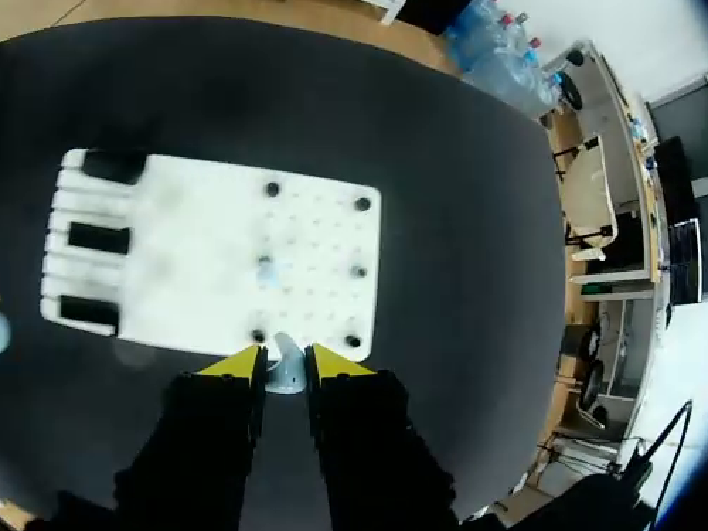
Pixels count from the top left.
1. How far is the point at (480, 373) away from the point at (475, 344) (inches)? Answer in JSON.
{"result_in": 1.6}
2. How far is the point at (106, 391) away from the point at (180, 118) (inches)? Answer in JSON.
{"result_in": 10.1}
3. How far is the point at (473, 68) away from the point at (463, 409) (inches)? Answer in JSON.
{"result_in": 63.9}
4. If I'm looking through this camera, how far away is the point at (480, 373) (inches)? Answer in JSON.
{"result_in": 12.9}
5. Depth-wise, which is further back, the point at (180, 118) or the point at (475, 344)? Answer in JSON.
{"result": "point at (475, 344)"}
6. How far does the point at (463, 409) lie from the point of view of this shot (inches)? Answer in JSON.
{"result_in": 12.5}
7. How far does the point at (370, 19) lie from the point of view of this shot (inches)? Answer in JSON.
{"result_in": 47.3}
